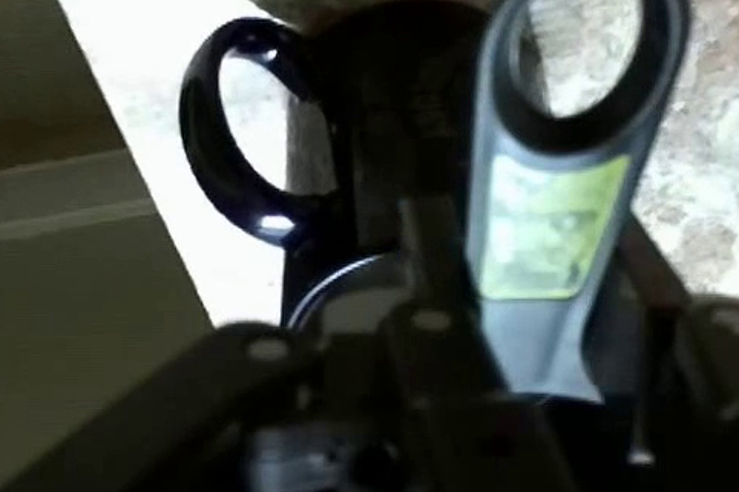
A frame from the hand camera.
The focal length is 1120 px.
the small yellow label located at [548, 203] grasp width: 0.6 inches
